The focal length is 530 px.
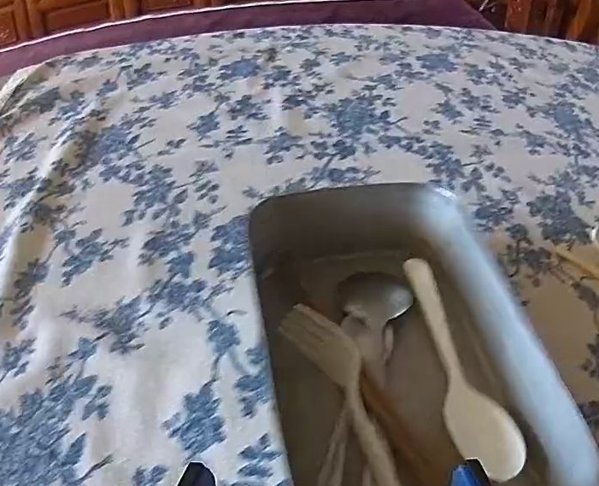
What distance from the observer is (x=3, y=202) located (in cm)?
40.9

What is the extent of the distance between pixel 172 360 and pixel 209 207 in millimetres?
138

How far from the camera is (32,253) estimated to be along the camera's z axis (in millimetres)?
353

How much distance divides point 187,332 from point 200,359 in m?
0.021

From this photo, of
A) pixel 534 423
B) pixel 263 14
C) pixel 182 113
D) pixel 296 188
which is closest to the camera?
pixel 534 423

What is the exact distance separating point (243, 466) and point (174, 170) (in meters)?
0.264

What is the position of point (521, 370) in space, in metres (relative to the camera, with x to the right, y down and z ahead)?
(0.107, 0.059, 0.231)

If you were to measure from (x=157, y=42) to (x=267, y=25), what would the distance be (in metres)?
0.446

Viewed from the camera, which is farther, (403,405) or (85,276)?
(85,276)

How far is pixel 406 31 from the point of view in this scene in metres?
0.694

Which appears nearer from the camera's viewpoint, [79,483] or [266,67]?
[79,483]

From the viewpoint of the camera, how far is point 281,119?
0.482 metres

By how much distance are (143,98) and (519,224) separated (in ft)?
1.301

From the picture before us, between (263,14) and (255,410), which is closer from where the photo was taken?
(255,410)

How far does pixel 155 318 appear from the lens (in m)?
0.302

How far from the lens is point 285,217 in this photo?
0.995 ft

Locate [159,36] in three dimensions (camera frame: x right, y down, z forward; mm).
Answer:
(-304, -459, 1059)

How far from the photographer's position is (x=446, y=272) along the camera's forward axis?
310 mm

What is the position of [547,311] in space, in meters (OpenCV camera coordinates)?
(0.154, 0.038, 0.299)

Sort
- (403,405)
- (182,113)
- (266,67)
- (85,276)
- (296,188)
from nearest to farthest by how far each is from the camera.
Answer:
1. (403,405)
2. (85,276)
3. (296,188)
4. (182,113)
5. (266,67)

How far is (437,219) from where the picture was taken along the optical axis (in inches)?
12.10

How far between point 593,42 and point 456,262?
2.554ft

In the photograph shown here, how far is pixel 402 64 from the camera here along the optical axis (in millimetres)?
589
